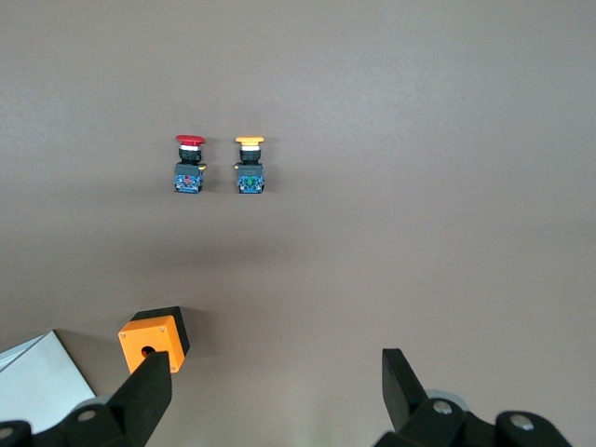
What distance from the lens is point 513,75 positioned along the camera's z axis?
1.625 feet

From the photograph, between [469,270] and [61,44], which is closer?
[61,44]

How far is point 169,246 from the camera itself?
548 millimetres

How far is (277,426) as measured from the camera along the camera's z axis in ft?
2.060

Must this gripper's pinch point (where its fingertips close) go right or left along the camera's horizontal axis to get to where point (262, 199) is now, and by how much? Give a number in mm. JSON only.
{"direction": "left", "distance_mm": 45}

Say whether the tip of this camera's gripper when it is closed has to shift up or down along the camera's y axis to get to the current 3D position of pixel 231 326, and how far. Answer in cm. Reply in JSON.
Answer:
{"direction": "down", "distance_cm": 10.4}

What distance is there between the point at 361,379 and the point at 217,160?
0.428 metres

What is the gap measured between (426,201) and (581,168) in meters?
0.232

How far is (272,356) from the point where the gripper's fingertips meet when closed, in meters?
0.459

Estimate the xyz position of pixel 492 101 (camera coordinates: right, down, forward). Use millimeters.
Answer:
(270, -173, 503)

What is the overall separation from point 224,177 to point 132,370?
0.314 m

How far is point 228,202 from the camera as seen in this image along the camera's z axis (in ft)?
1.751

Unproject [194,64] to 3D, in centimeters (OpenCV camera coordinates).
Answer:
(-14.4, -21.8, 48.8)

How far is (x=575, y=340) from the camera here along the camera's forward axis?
0.594 metres

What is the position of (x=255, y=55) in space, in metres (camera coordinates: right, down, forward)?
(-0.060, -0.230, 0.486)

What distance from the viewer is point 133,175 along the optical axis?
523 mm

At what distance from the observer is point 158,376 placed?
0.138 metres

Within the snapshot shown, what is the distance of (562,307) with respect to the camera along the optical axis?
0.580 meters

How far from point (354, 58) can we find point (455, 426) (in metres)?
0.484

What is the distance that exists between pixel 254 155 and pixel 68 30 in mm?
298

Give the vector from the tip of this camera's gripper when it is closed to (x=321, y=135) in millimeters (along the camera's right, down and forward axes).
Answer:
(41, -187, 348)

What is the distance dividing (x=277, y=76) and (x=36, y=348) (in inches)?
20.93

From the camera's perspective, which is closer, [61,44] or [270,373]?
[61,44]

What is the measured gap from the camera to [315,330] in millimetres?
584
